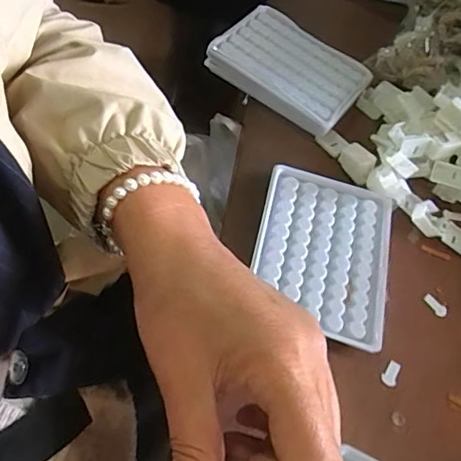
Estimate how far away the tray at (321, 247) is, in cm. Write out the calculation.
Edges: (365, 189), (330, 339)
Physical size ≈ 11.5 cm
Apparent size = √((365 − 330)² + (339 − 189)²) = 154 px
Focal length ≈ 490 px
Distance = focal length × physical size / apparent size = 490 × 11.5 / 154 = 36.6 cm
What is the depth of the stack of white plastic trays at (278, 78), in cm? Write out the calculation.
Edges: (224, 31), (348, 110)
Physical size ≈ 13.6 cm
Apparent size = √((348 − 224)² + (110 − 31)²) = 147 px
Distance = focal length × physical size / apparent size = 490 × 13.6 / 147 = 45.3 cm
